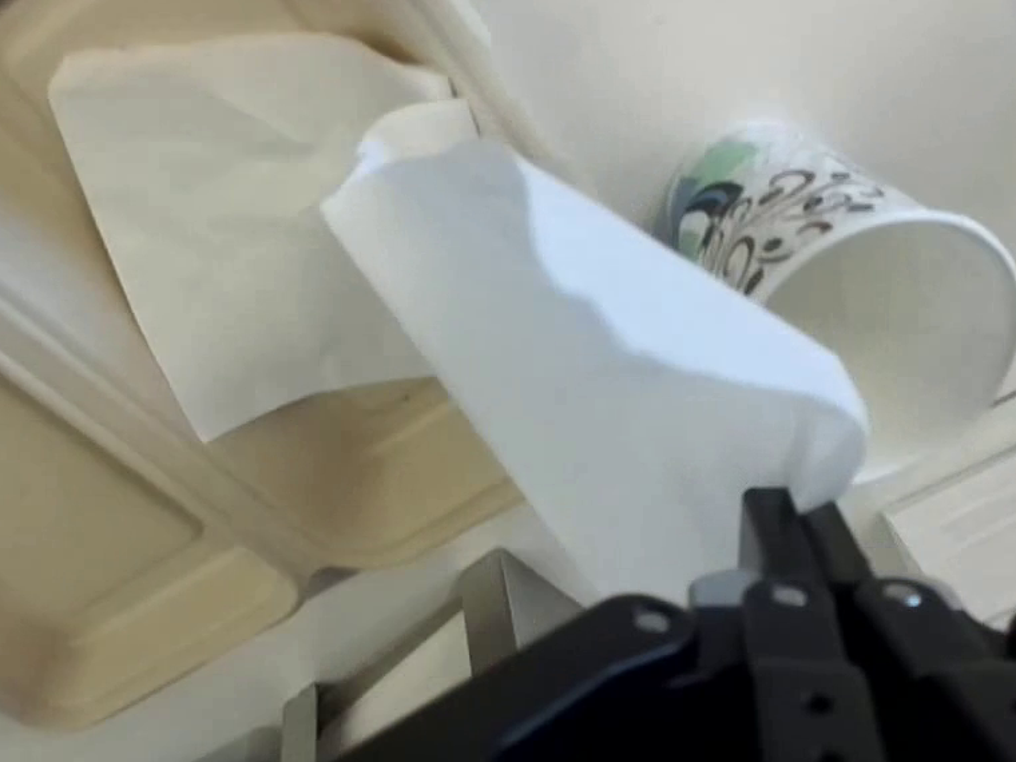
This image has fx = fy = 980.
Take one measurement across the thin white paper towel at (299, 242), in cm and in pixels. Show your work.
True size ≈ 12.2 cm
Opposite edges: (238, 36), (343, 387)
Apparent size = √((343 - 238)² + (387 - 36)²) = 366 px
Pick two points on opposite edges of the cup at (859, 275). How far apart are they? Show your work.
True size ≈ 12.2 cm
Opposite edges: (739, 127), (976, 419)
Apparent size = √((976 - 739)² + (419 - 127)²) = 376 px
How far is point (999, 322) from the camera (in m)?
0.270
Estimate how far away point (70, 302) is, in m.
0.297
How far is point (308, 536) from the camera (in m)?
0.356
